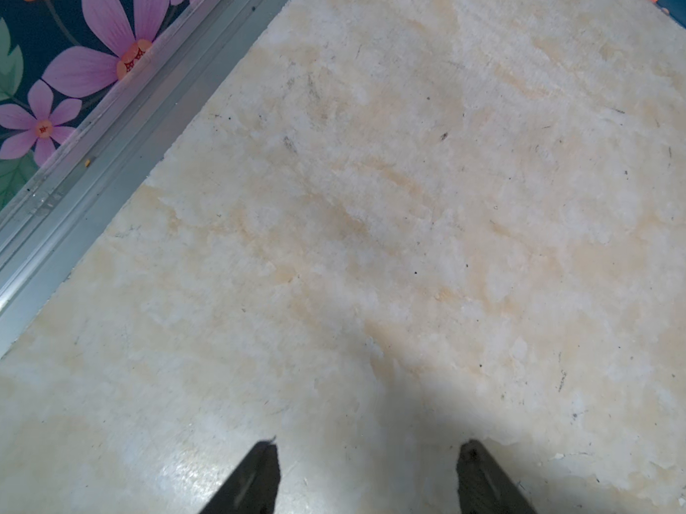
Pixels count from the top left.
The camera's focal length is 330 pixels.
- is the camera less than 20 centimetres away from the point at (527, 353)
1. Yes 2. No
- 2.
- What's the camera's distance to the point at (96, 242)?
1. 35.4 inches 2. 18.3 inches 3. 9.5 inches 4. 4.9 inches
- 3.
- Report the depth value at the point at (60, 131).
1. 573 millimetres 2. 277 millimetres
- 2.
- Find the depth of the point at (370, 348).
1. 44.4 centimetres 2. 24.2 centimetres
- 2.
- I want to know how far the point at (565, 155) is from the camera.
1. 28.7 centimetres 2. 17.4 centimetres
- 1.
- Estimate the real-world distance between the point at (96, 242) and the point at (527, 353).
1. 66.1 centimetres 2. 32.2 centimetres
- 2.
